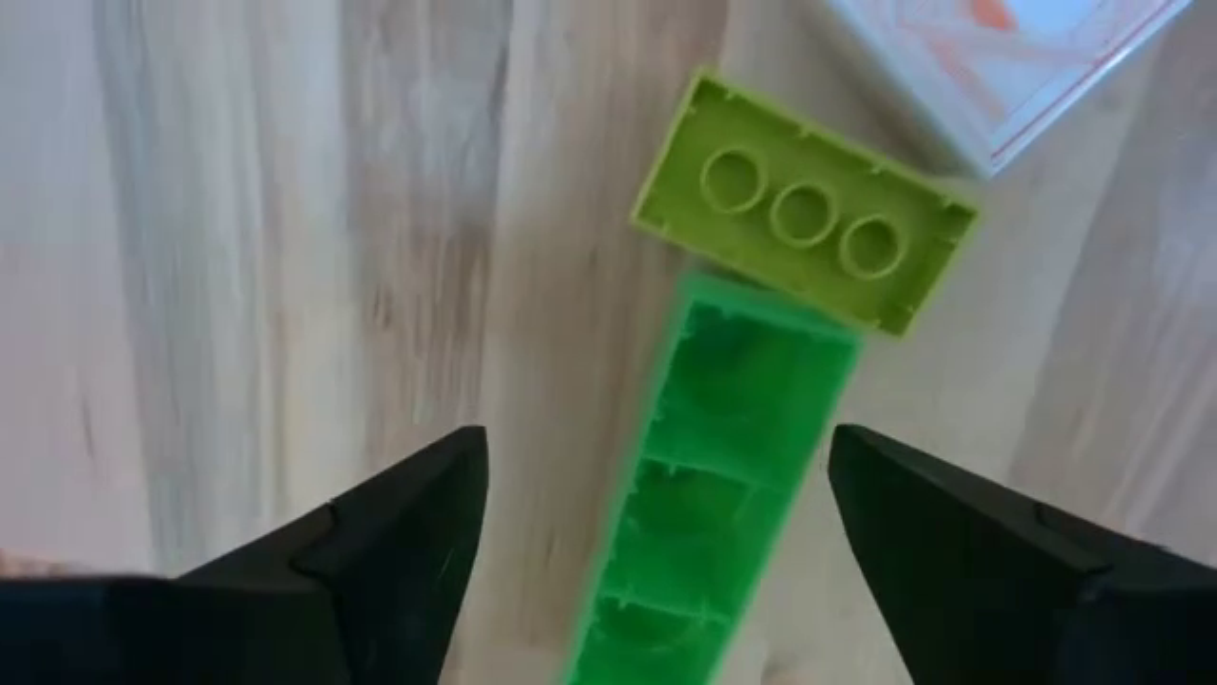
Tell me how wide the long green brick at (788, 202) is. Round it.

3 cm.

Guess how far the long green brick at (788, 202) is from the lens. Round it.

12 cm.

